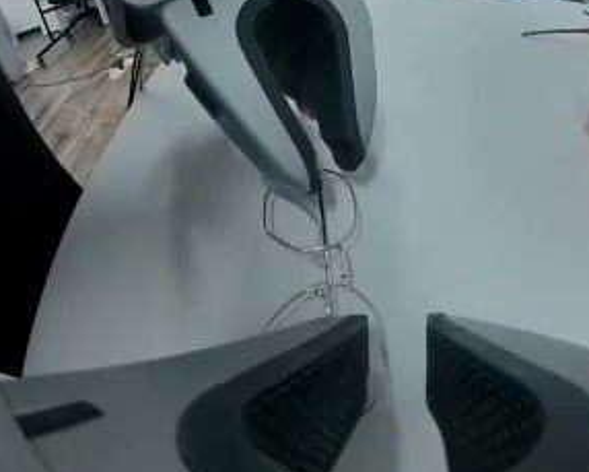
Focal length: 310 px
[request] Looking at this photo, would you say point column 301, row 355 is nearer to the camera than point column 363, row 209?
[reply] yes
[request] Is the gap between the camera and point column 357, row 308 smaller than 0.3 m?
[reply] yes
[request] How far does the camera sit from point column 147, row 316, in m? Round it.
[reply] The depth at point column 147, row 316 is 0.16 m.
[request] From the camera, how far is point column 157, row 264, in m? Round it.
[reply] From the viewpoint of this photo, point column 157, row 264 is 0.17 m away.
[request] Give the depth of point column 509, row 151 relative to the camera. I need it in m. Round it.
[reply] The range from the camera to point column 509, row 151 is 0.17 m.
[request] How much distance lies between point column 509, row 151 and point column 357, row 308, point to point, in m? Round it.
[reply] Between point column 509, row 151 and point column 357, row 308, the distance is 0.15 m.
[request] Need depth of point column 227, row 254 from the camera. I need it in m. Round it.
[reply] From the look of it, point column 227, row 254 is 0.17 m from the camera.
